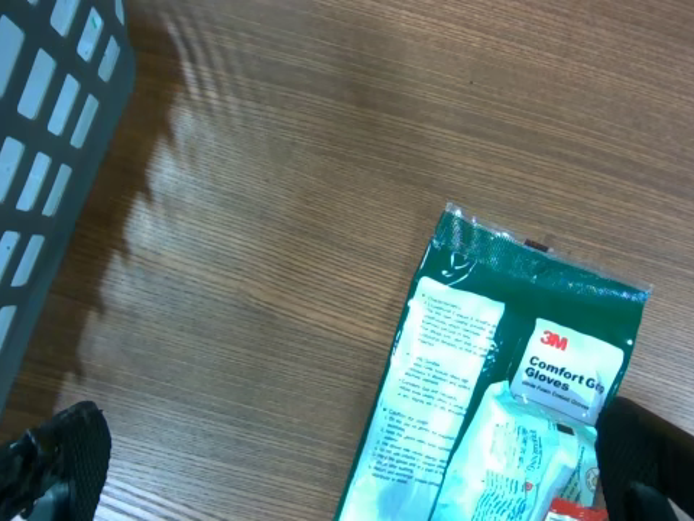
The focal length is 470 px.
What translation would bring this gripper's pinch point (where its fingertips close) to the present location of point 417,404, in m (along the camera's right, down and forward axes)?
(0.039, 0.048, 0.170)

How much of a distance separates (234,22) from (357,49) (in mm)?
78

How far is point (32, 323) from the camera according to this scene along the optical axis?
26.9cm

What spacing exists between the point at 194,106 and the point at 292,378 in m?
0.175

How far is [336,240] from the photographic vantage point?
28.4cm

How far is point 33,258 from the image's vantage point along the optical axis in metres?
0.235

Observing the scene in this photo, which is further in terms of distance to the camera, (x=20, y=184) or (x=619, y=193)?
(x=619, y=193)

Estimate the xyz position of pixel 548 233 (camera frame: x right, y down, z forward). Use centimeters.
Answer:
(12.4, -1.6, 28.7)

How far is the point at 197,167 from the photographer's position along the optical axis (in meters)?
0.284

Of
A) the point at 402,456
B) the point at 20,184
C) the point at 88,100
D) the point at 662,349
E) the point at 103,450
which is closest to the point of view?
the point at 103,450

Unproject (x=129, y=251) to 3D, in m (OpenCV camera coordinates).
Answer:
(-0.130, -0.006, 0.281)

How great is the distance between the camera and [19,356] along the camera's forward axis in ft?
0.878

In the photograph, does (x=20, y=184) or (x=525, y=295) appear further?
(x=525, y=295)

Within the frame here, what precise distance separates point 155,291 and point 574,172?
0.266m

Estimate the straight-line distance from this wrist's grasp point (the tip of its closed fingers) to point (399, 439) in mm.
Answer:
183

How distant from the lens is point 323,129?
28.7 centimetres

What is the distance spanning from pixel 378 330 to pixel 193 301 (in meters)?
0.111

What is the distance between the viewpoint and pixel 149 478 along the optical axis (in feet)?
0.898

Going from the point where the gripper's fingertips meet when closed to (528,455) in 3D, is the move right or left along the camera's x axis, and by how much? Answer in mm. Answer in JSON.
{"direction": "right", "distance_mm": 90}

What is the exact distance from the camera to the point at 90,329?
27.8 centimetres

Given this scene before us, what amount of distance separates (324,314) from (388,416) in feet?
0.225

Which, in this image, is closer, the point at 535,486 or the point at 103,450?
the point at 103,450

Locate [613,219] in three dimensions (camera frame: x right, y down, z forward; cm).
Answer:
(16.6, -2.6, 28.8)

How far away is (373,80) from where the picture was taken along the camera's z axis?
290mm

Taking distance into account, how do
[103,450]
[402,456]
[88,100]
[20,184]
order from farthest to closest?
[402,456], [88,100], [20,184], [103,450]

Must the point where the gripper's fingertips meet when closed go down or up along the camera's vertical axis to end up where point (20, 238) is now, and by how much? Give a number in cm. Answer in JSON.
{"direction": "up", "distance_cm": 4.4}

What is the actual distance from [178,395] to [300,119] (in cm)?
18.0
